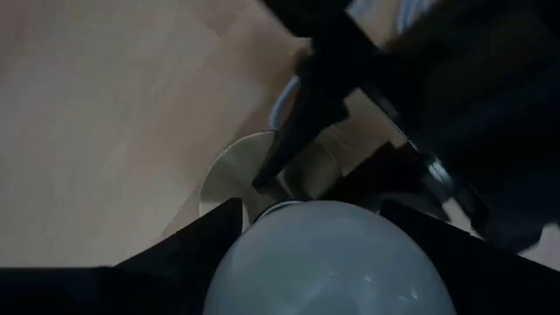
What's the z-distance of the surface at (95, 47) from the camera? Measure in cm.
Approximately 17.1 cm.

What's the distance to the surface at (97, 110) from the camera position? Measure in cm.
Depth: 17.4 cm.

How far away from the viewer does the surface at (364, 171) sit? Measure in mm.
The depth is 173 mm.

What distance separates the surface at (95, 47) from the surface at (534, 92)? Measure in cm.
Somewhere around 20.7 cm.

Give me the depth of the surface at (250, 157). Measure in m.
About 0.189 m.

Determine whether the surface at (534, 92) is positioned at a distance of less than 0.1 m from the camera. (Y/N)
Y

